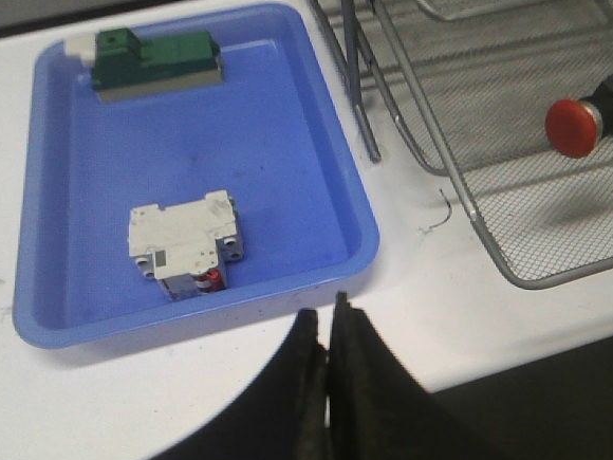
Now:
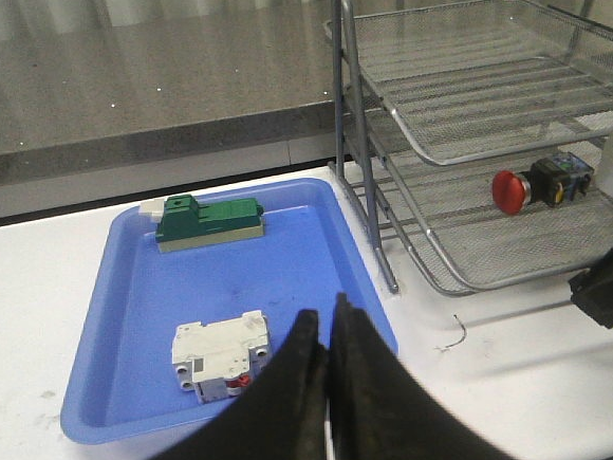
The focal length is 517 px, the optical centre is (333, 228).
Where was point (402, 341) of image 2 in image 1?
[383, 222]
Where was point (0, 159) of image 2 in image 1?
out of view
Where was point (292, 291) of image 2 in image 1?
[260, 158]
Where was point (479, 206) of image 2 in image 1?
[475, 48]
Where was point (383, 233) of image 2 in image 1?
[362, 83]
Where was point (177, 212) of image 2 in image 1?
[112, 53]
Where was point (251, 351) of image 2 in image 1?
[218, 242]
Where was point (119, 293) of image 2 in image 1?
[58, 160]
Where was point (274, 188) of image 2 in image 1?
[231, 17]
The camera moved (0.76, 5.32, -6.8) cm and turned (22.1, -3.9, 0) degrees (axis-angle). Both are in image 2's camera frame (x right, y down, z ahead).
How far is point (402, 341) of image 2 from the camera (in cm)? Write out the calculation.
Same point in image 1: (383, 222)
Lens distortion: small
With the camera's turn undone = (383, 222) rotated by (-22.1, 3.9, 0) degrees = (424, 432)
Shift in y = 432 − 341 = 91 px
Pixels from centre = 432 − 228 = 204 px
Depth = (focal length × move down − pixels from centre × move ahead) / shift = (517 × 5.32 − 204 × (-6.8)) / 91 = (2750.44 − (-1387.2)) / 91 = 4137.64 / 91 = 45.5 cm
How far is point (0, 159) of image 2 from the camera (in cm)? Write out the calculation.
Same point in image 1: out of view, so can't triangulate
Depth ≈ 63.9 cm
